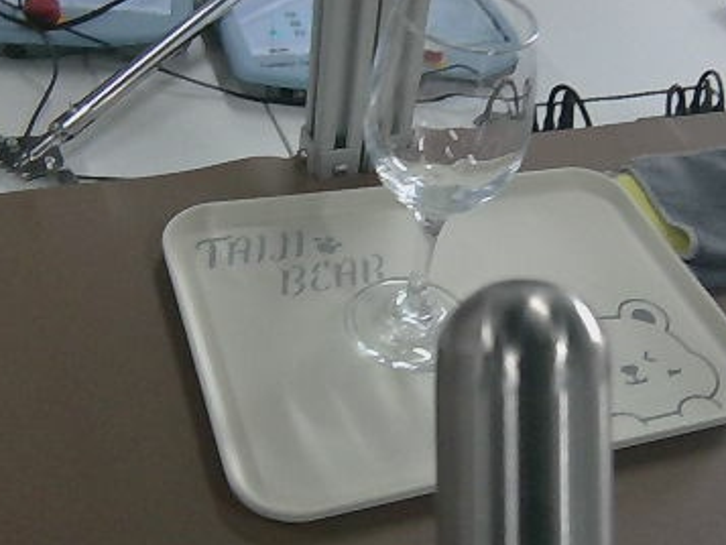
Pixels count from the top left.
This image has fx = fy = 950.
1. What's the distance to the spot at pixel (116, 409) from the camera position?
47.2 centimeters
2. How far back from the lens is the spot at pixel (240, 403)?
48.0 centimeters
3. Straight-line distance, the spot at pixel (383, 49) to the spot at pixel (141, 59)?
47.2 centimeters
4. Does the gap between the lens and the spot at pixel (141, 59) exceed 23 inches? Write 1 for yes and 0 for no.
1
